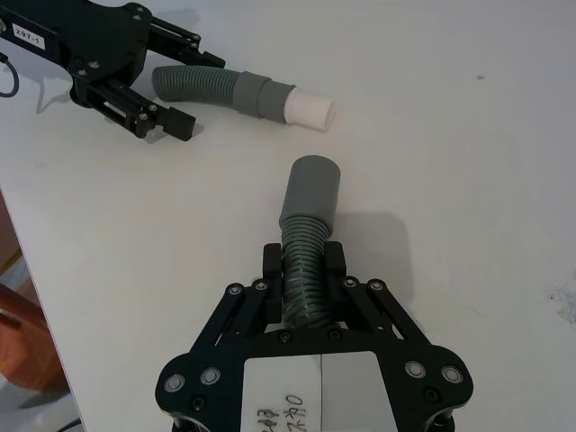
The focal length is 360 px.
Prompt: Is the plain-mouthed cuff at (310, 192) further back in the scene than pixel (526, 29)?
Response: No.

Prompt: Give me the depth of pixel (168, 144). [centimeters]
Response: Approx. 23.0 cm.

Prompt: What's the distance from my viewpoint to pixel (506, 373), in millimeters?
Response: Approx. 154 mm.

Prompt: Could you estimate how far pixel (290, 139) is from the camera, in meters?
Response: Approx. 0.225 m.

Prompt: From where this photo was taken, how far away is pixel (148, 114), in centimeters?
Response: Approx. 21.0 cm.

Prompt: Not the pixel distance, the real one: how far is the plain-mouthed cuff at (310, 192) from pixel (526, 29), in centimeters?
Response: Approx. 22.7 cm.

